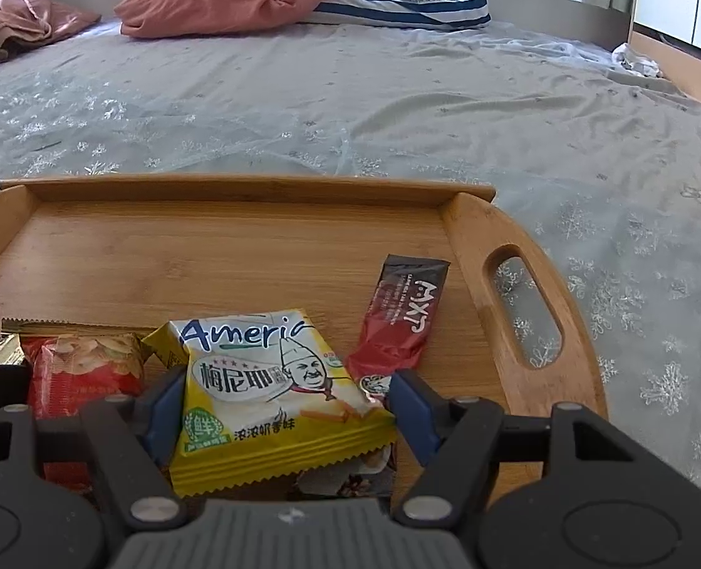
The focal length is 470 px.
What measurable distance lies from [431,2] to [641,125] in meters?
0.70

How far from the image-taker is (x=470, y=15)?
1.06 meters

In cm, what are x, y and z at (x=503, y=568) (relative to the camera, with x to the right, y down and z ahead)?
(1.9, 3.4, 4.7)

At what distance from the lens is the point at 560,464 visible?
70mm

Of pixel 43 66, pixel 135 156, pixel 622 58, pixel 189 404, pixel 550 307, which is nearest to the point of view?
pixel 189 404

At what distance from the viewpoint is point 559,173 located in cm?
41.2

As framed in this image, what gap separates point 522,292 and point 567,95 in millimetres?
577

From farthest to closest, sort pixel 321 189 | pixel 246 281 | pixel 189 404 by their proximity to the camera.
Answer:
pixel 321 189, pixel 246 281, pixel 189 404

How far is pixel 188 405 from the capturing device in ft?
0.40

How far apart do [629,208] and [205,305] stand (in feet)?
1.20

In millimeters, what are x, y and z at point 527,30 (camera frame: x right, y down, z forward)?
(589, -794, 1261)

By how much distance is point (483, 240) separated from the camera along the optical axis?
271 millimetres

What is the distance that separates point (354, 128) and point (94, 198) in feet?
0.84

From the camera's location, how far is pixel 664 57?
3.404 feet

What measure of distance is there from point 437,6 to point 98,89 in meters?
0.88

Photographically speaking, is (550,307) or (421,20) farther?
(421,20)

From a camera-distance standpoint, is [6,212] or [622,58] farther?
[622,58]

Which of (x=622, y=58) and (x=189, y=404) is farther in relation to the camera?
(x=622, y=58)

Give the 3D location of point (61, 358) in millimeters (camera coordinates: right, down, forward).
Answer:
(-104, 29, 146)

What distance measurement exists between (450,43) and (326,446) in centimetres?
98.9

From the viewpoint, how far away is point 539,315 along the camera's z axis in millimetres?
240

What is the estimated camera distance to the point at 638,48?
3.824 feet

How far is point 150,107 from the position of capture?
0.46 meters
